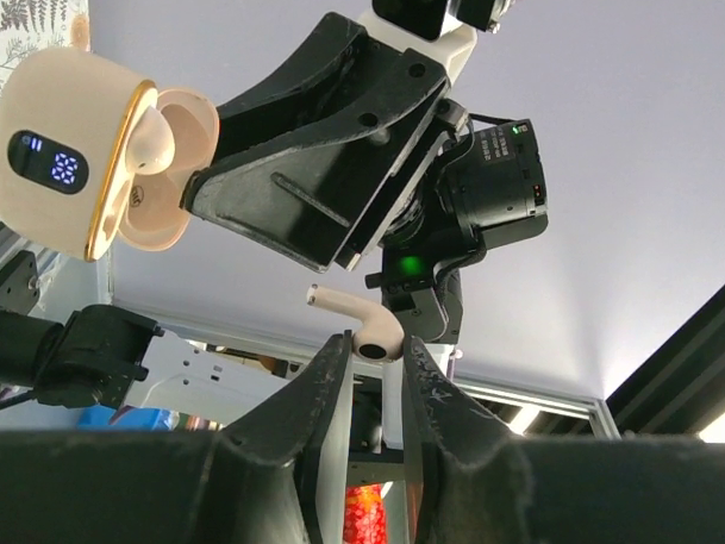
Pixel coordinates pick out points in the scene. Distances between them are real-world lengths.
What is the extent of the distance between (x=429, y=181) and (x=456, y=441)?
24.8cm

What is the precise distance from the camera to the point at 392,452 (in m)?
0.52

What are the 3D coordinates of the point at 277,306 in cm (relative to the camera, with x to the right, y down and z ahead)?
(-14.1, 5.8, 86.5)

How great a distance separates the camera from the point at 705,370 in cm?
208.0

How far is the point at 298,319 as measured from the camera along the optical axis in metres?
0.88

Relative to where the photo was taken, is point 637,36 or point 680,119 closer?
point 637,36

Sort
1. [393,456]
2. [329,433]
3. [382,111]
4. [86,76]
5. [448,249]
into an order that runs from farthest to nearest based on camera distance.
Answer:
[393,456], [448,249], [382,111], [86,76], [329,433]

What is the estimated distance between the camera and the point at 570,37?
0.58 meters

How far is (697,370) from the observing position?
83.23 inches

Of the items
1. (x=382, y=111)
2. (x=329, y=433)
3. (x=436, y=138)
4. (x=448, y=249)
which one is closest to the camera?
(x=329, y=433)

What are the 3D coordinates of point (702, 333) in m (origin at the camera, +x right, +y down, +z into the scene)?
(1.459, 0.265, 2.118)

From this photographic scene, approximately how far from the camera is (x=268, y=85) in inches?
8.19

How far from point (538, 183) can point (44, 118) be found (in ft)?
0.77

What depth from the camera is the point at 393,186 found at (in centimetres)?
23.3

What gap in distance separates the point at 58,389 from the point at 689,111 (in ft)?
2.48

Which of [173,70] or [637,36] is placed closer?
[637,36]

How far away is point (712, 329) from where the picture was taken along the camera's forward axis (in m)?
2.08

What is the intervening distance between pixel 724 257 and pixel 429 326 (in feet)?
2.18

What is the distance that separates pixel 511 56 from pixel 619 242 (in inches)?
13.25

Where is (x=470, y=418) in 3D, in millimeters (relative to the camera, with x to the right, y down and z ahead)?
(18, 24, 83)

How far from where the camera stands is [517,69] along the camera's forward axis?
609mm

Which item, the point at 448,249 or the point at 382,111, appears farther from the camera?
the point at 448,249

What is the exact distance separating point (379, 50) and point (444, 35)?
37 mm
